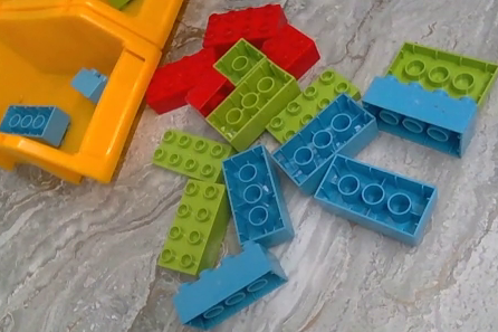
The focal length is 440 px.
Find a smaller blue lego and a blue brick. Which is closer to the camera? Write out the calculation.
Smaller blue lego: pixel (45, 123), depth: about 38.2 cm
Blue brick: pixel (343, 129), depth: about 27.7 cm
Depths: 27.7 < 38.2
Closer: blue brick
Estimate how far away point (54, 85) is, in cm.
43.2
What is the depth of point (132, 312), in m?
0.31
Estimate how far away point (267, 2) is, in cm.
37.4
